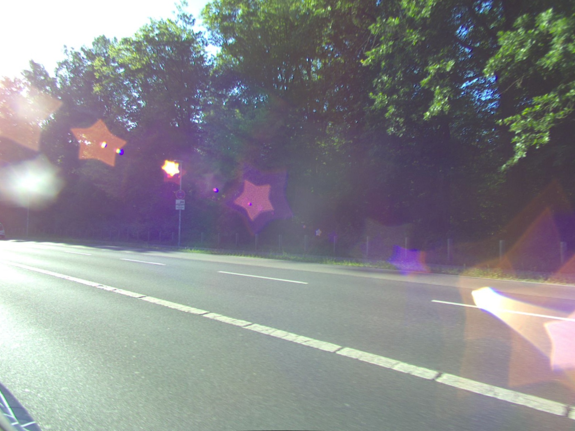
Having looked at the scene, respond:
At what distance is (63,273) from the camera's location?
1073 cm

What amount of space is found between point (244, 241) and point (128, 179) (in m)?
11.1

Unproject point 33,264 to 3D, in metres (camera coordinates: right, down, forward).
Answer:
(-9.44, 1.79, 13.22)

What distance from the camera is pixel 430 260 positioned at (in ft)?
45.5

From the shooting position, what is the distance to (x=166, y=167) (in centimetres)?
2733

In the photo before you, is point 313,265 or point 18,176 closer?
point 313,265

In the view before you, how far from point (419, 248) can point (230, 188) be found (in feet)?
43.6

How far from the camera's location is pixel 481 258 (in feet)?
43.9

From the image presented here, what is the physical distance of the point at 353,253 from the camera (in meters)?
16.4

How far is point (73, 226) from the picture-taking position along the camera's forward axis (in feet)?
127

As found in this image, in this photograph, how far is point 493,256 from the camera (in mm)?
13488

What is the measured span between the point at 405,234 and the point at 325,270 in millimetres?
8594

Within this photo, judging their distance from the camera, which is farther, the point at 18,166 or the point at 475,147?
the point at 18,166

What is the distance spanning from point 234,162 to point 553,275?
1643 centimetres

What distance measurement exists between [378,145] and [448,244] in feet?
18.6

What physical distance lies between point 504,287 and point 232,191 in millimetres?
17991

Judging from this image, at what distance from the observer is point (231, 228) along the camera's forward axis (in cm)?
2533

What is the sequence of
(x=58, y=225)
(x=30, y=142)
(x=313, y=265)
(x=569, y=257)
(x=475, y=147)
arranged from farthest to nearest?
(x=30, y=142)
(x=58, y=225)
(x=475, y=147)
(x=569, y=257)
(x=313, y=265)

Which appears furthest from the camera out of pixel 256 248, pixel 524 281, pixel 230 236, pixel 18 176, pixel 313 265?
pixel 18 176

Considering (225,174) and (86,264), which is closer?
(86,264)

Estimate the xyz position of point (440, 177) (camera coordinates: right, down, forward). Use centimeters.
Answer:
(747, -179, 1766)

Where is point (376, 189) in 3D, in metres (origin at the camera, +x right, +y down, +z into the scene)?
(4.10, -1.19, 16.64)

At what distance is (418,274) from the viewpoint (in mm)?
9758
